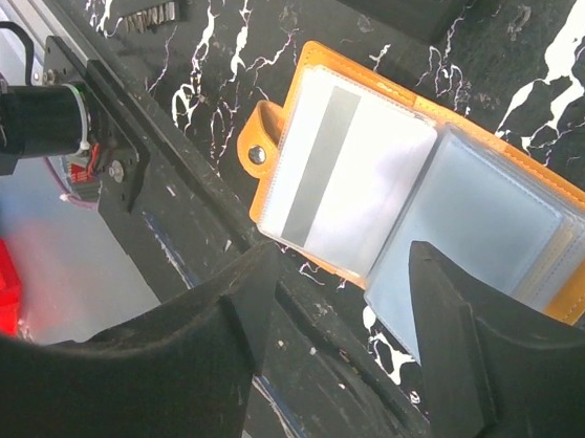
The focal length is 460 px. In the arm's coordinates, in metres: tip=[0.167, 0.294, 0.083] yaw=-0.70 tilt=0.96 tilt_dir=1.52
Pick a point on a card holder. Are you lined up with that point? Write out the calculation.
Card holder: pixel (564, 293)
Spot straight below the gripper: (427, 219)
Error right in the picture ≈ 0.055 m
Error up in the picture ≈ -0.020 m
Picture right, in the arm's axes = (cos(yaw), sin(yaw)) = (cos(-0.70), sin(-0.70)) = (0.765, -0.644)
Picture up, in the arm's axes = (-sin(yaw), cos(yaw)) = (0.644, 0.765)
Move = error right × picture right + error up × picture up = 0.055 × (0.765, -0.644) + (-0.020) × (0.644, 0.765) = (0.029, -0.051) m
New position = tip + move = (0.167, 0.294) + (0.029, -0.051) = (0.196, 0.243) m
Length of the move = √(0.029² + (-0.051)²) = 0.059 m
Lined up (within 0.02 m)? 0.059 ≥ 0.02, so no
